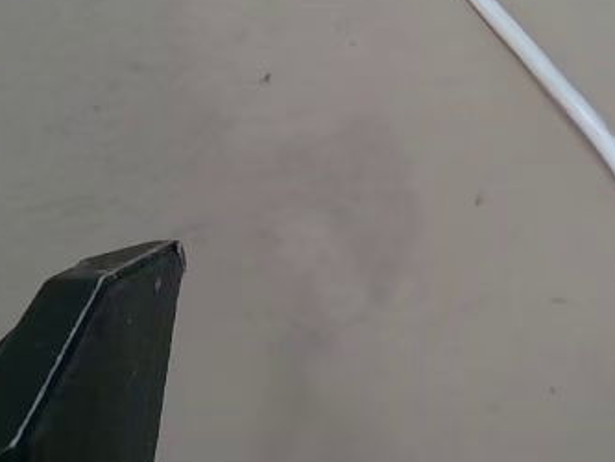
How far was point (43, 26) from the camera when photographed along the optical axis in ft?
0.69

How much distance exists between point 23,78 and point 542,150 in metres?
0.15

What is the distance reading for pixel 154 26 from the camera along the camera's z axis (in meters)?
0.22

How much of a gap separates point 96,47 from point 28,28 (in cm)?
1.9

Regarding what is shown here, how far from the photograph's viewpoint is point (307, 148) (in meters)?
0.21

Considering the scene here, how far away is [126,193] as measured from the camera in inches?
7.47

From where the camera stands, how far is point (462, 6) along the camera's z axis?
0.822 feet

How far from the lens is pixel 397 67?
230mm

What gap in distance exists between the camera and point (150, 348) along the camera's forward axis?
92 mm

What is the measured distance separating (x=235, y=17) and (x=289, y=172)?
0.190 feet

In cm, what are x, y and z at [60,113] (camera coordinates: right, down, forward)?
(-6.6, -3.1, 19.7)

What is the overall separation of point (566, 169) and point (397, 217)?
0.06 metres

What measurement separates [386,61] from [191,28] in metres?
0.06

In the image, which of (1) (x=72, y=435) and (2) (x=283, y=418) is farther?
(2) (x=283, y=418)

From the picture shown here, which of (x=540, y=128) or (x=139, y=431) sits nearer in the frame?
(x=139, y=431)

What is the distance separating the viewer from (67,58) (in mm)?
206

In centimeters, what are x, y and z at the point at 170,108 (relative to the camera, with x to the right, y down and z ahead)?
(-3.8, -3.5, 20.5)

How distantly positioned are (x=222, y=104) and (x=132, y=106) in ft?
0.08

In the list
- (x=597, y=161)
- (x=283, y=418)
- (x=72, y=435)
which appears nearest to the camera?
(x=72, y=435)

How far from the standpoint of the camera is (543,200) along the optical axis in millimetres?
216

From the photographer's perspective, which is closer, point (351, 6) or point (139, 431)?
point (139, 431)

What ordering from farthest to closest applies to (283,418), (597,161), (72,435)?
(597,161)
(283,418)
(72,435)

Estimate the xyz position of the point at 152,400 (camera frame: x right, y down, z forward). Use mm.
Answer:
(-19, 21, 92)
